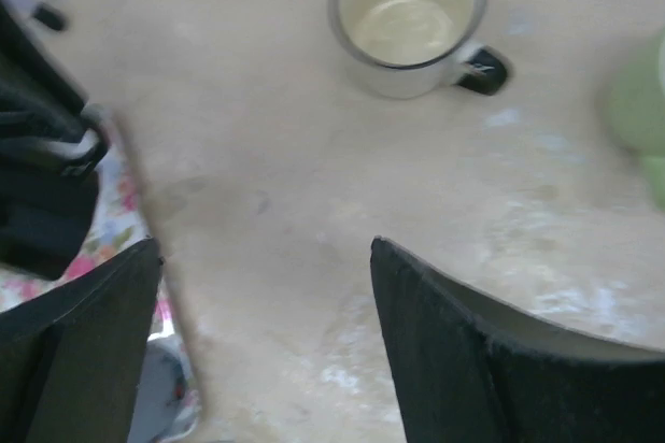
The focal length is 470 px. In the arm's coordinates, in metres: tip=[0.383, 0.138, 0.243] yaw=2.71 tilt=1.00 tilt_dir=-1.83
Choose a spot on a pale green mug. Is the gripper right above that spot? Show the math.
Pale green mug: pixel (662, 96)
Going straight down, the gripper lands at: (339, 271)
Offset right in the picture ≈ 0.178 m
Offset up in the picture ≈ 0.087 m
Picture right, in the arm's axes = (cos(yaw), sin(yaw)) = (cos(2.71), sin(2.71)) = (-0.908, 0.418)
Picture up, in the arm's axes = (-sin(yaw), cos(yaw)) = (-0.418, -0.908)
Move = offset right × picture right + offset up × picture up = 0.178 × (-0.908, 0.418) + 0.087 × (-0.418, -0.908) = (-0.198, -0.005) m
Target = tip + move = (0.383, 0.138) + (-0.198, -0.005) = (0.185, 0.133) m
Length of the move = √((-0.198)² + (-0.005)²) = 0.198 m
Lined up (within 0.02 m)? 0.198 ≥ 0.02, so no
